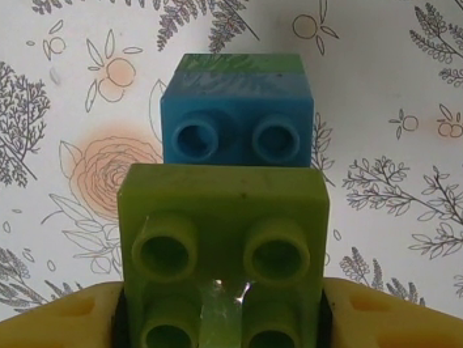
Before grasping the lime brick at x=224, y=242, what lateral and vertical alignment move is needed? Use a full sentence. You point straight at the lime brick at x=224, y=242 after moving 0 mm to the right and 20 mm up.
